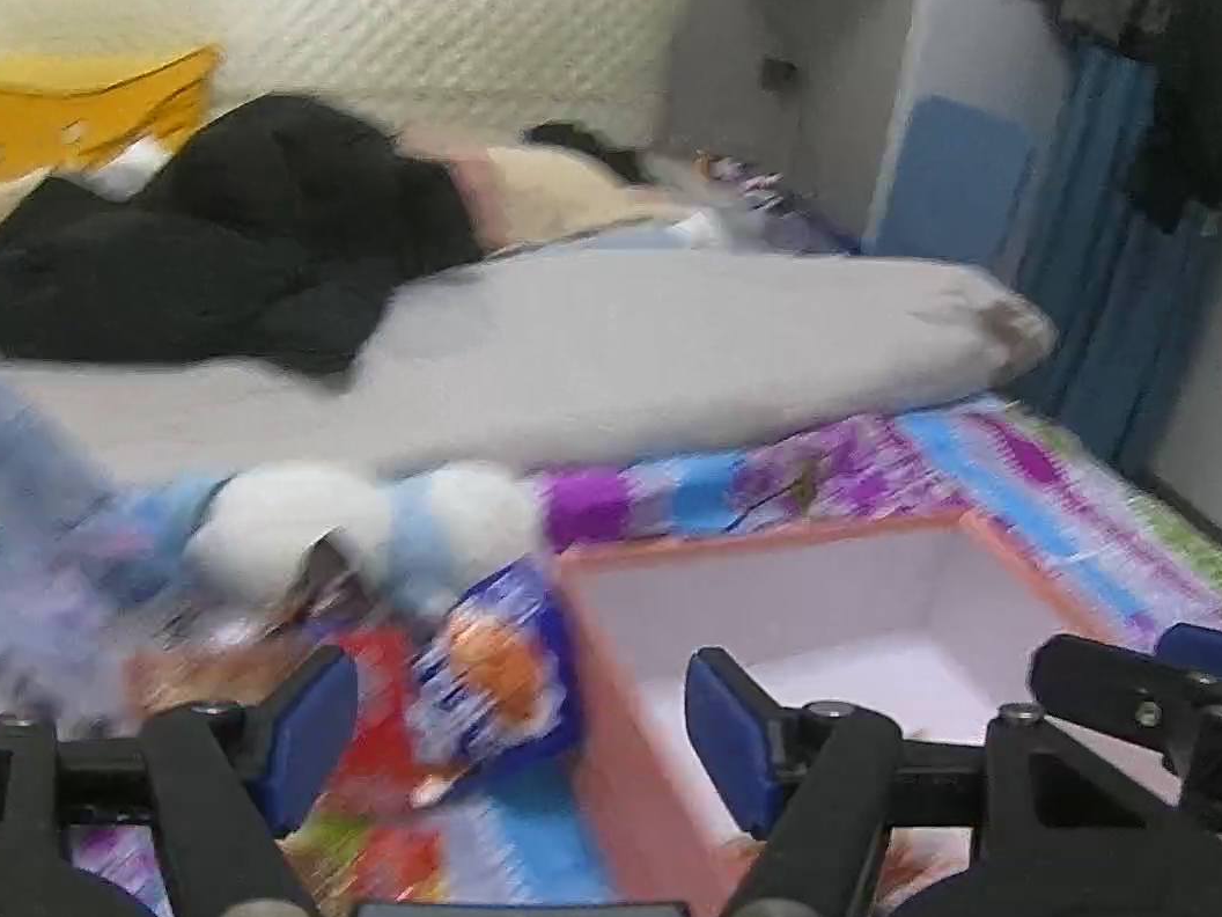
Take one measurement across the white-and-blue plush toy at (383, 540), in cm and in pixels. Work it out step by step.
Physical span ≈ 23.3 cm
Edges: (191, 539), (543, 541)
Span in pixels = sqrt((543 - 191)^2 + (541 - 539)^2) = 352 px
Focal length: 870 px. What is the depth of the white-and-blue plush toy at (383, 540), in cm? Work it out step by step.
Depth = focal length * physical span / span in pixels = 870 * 23.3 / 352 = 57.6 cm
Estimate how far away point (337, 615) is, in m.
0.499
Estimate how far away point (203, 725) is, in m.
0.092
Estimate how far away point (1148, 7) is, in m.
1.170
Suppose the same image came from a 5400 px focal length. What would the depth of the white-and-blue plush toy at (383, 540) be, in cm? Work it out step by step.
Depth = focal length * physical span / span in pixels = 5400 * 23.3 / 352 = 357.4 cm
